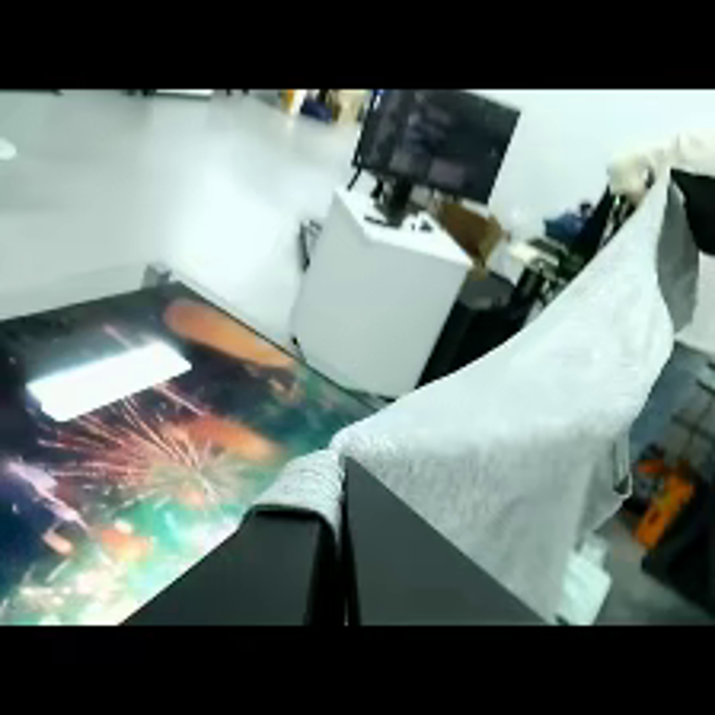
- d(the spot at pixel 435,375, the spot at pixel 556,269) (feet): 2.0
- est. distance the spot at pixel 665,566 to the spot at pixel 620,569 (feet): 2.3
- camera-nearest of the spot at pixel 556,269 and the spot at pixel 604,547: spot at pixel 604,547
- the spot at pixel 665,566 compared to the spot at pixel 435,375, nearer: spot at pixel 665,566
- the spot at pixel 276,461 z distance from camera (feet): 3.9
- closest to lens, the spot at pixel 678,486 or the spot at pixel 620,569: spot at pixel 620,569
